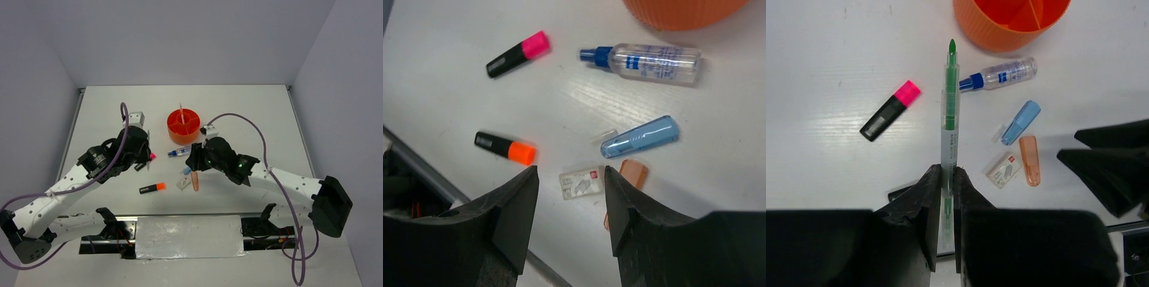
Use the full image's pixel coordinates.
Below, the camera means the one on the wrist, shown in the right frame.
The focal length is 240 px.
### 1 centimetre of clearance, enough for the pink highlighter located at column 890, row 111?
No.

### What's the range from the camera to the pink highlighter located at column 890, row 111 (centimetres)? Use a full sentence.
The z-distance from the camera to the pink highlighter located at column 890, row 111 is 33.7 centimetres.

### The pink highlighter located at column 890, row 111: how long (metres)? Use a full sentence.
The object referred to as the pink highlighter located at column 890, row 111 is roughly 0.104 metres long.

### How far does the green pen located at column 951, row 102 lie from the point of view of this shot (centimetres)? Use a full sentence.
Relative to the camera, the green pen located at column 951, row 102 sits at a depth of 12.3 centimetres.

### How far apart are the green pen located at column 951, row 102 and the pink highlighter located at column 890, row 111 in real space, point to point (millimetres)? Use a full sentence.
From the green pen located at column 951, row 102 to the pink highlighter located at column 890, row 111 it is 235 millimetres.

